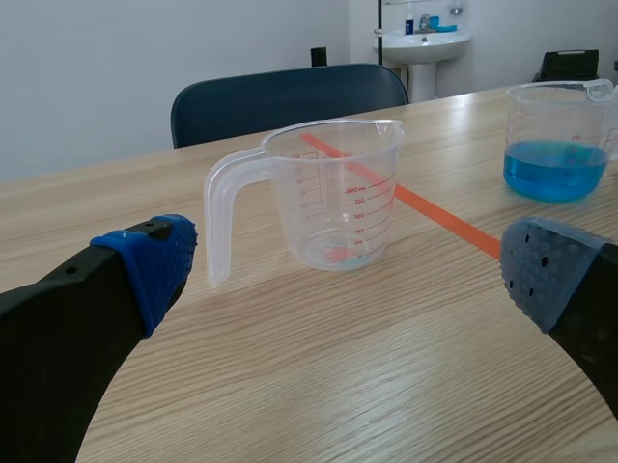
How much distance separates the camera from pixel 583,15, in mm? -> 2101
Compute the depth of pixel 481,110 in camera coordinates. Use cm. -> 63.1
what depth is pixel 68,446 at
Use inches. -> 2.8
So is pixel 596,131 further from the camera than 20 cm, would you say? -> yep
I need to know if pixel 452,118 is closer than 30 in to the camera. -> yep
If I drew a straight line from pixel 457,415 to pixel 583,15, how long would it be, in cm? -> 275.6
